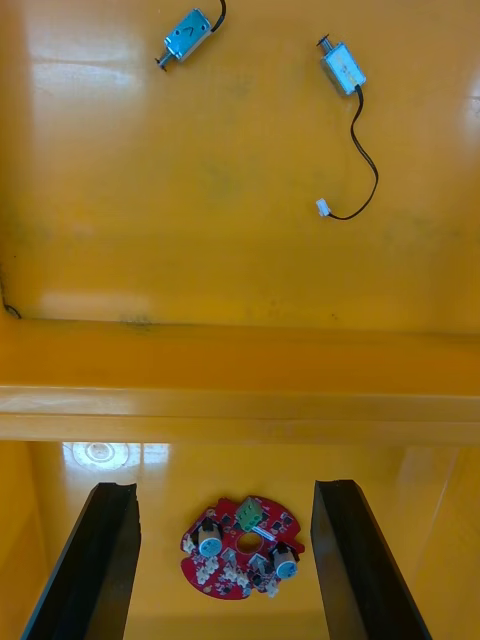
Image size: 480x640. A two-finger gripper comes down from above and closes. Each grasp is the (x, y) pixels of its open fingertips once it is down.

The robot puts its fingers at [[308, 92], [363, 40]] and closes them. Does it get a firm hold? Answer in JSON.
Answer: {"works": true}

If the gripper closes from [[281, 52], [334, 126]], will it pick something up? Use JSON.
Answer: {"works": false, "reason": "misses"}

